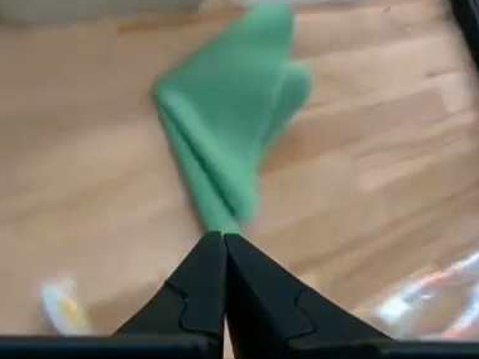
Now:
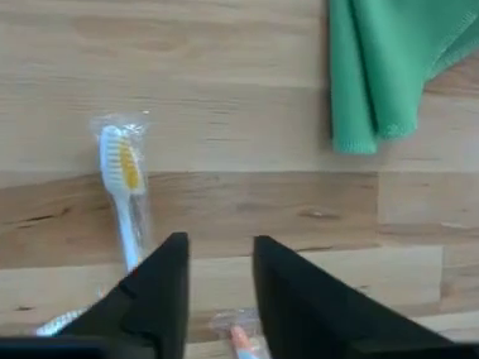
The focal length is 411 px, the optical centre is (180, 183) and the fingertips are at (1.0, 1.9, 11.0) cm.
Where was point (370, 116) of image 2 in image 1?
[228, 208]
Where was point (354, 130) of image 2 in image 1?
[220, 221]
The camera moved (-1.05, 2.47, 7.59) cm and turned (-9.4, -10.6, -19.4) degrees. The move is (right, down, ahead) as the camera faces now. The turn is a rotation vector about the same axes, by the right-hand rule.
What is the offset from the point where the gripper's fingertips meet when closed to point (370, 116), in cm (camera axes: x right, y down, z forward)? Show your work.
In image 1: (228, 208)
Lens distortion: small
With the camera's turn undone = (228, 208) rotated by (9.4, 10.6, 19.4) degrees = (306, 169)
Disparity in x = 306 - 370 = -64 px
Pixels from centre = 306 - 180 = 126 px
Depth = (focal length * move right - pixels from centre * move ahead) / disparity = (411 * (-1.05) - 126 * 7.59) / (-64) = (-431.55 - 956.34) / (-64) = -1387.89 / (-64) = 21.7 cm
Right of the camera = (x - centre x) * depth / focal length = (370 - 180) * 21.7 / 411 = 10.0 cm
Down from the camera = (y - centre y) * depth / focal length = (116 - 183) * 21.7 / 411 = -3.5 cm
Offset = (right, down, depth) - fingertips = (10.0, -3.5, 21.7) - (1.0, 1.9, 11.0) = (9.0, -5.4, 10.7) cm
Would the fingertips close on that exact spot? no
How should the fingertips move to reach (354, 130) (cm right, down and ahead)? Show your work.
In image 1: (220, 221)
Lens distortion: small
With the camera's turn undone = (220, 221) rotated by (9.4, 10.6, 19.4) degrees = (293, 179)
Disparity in x = 293 - 354 = -61 px
Pixels from centre = 293 - 180 = 113 px
Depth = (focal length * move right - pixels from centre * move ahead) / disparity = (411 * (-1.05) - 113 * 7.59) / (-61) = (-431.55 - 857.67) / (-61) = -1289.22 / (-61) = 21.1 cm
Right of the camera = (x - centre x) * depth / focal length = (354 - 180) * 21.1 / 411 = 8.9 cm
Down from the camera = (y - centre y) * depth / focal length = (130 - 183) * 21.1 / 411 = -2.7 cm
Offset = (right, down, depth) - fingertips = (8.9, -2.7, 21.1) - (1.0, 1.9, 11.0) = (7.9, -4.6, 10.1) cm
Would the fingertips close on that exact spot? no
